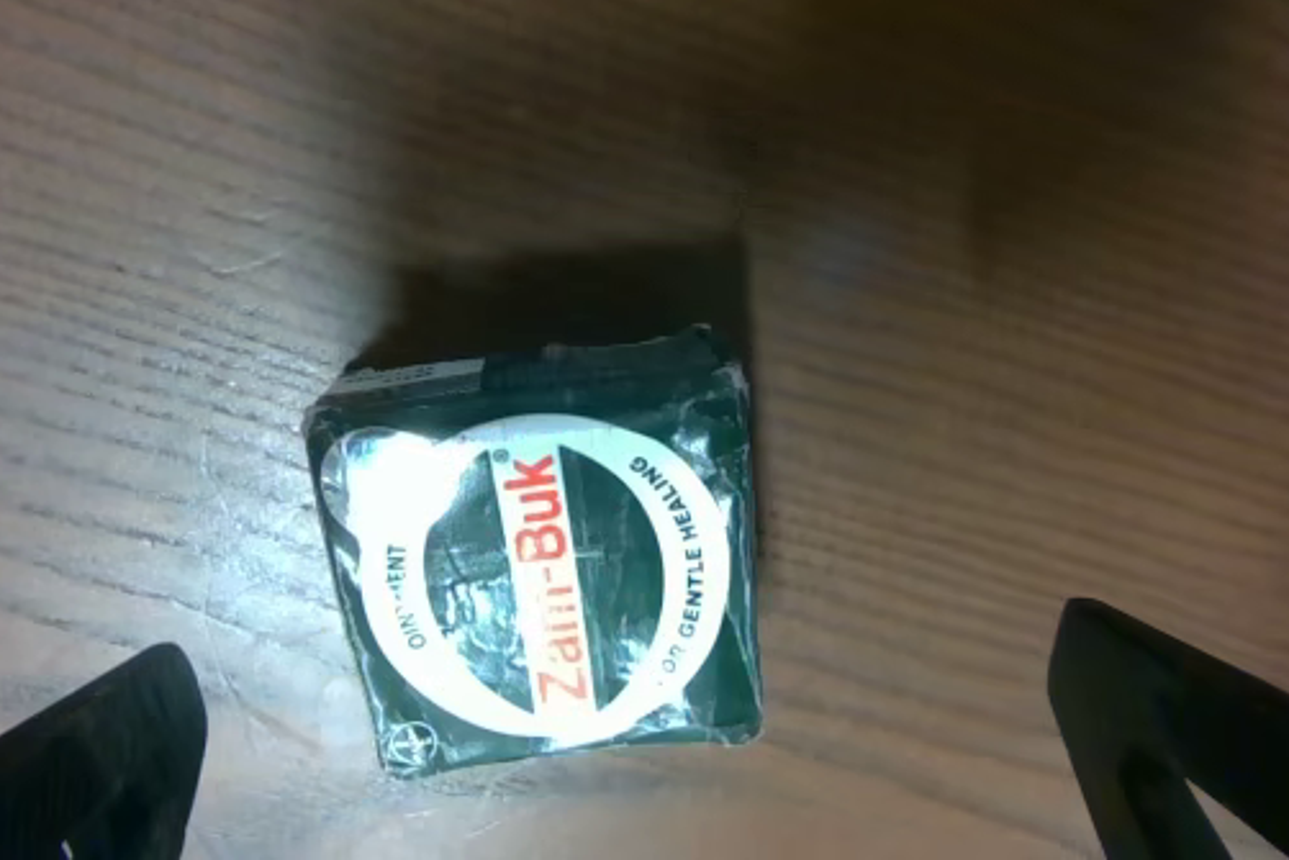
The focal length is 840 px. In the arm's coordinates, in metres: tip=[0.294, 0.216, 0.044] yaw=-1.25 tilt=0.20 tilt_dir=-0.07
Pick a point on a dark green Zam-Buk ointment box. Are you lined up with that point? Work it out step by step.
Dark green Zam-Buk ointment box: pixel (532, 478)
Where the gripper would land: (585, 588)
Error right in the picture ~ -0.007 m
Error up in the picture ~ 0.016 m
Picture right, in the arm's axes = (cos(yaw), sin(yaw)) = (cos(-1.25), sin(-1.25)) = (0.315, -0.949)
Picture up, in the arm's axes = (-sin(yaw), cos(yaw)) = (0.949, 0.315)
Move = error right * picture right + error up * picture up = -0.007 * (0.315, -0.949) + 0.016 * (0.949, 0.315) = (0.013, 0.012) m
Goal = tip + move = (0.294, 0.216) + (0.013, 0.012) = (0.307, 0.228) m
Length of the move = sqrt(0.013**2 + 0.012**2) = 0.018 m
Lined up (within 0.02 m)? 0.018 < 0.02, so yes
